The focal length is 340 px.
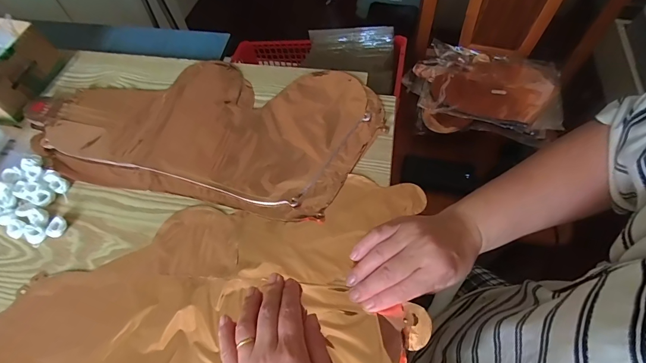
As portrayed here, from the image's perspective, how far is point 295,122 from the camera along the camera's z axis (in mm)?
454

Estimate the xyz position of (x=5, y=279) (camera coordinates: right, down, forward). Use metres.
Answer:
(-0.345, 0.107, 0.371)

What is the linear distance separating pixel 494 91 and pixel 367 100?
1.650ft

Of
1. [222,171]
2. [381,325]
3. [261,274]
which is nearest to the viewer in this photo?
[381,325]

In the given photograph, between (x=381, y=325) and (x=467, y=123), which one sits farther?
(x=467, y=123)

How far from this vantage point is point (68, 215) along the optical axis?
406 millimetres

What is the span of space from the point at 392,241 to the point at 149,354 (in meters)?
0.25

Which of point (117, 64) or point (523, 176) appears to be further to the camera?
point (117, 64)

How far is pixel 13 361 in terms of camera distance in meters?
0.32

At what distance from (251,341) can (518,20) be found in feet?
3.25

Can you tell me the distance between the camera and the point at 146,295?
350 millimetres

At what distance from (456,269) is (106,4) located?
48.86 inches

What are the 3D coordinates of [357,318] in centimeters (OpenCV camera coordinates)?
(3.3, 13.2, 33.0)

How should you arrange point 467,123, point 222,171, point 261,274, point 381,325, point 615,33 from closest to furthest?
point 381,325 < point 261,274 < point 222,171 < point 467,123 < point 615,33

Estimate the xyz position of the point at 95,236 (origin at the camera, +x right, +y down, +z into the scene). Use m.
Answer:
(-0.260, 0.063, 0.391)

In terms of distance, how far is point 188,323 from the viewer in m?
0.34

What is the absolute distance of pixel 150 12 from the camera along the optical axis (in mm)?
1125

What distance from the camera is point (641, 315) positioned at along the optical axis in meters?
0.19

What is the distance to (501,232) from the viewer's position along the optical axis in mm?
337

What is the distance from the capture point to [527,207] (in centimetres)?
33.1

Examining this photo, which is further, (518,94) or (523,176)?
(518,94)

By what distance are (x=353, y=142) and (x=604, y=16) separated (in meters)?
0.85

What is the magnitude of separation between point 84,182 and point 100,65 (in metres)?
0.23
